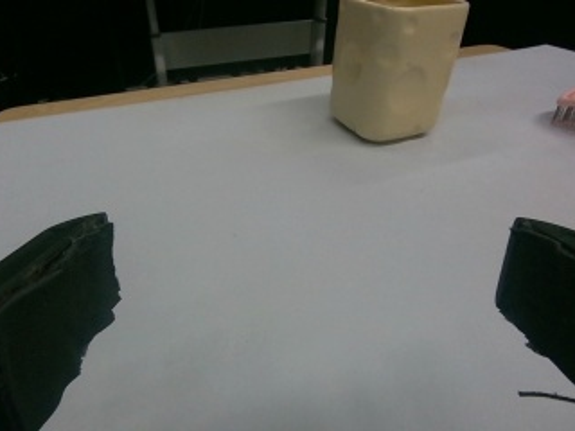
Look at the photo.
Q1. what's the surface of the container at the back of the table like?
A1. it has shallow round dimples on its sides, a bit like swiss cheese.

Q2. In this picture, how far from the camera is the spot at pixel (442, 234)? (Unit: cm) Roughly is fine. Return JSON.
A2. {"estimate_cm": 26}

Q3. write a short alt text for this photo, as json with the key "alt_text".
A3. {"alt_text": "a pale yellow container on a white tabletop, seen between two dark gripper fingers"}

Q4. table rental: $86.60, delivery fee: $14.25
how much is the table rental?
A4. $86.60

Q5. Does the camera see the spot at pixel (230, 189) from a shorter distance than the spot at pixel (335, 112)? Return JSON.
A5. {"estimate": true}

Q6. Between the spot at pixel (164, 69) and the cream cup at (396, 69), which is further from where the shot was taken? Return JSON.
A6. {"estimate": "spot at pixel (164, 69)"}

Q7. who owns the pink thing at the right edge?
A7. i can't tell who owns it from the photo.

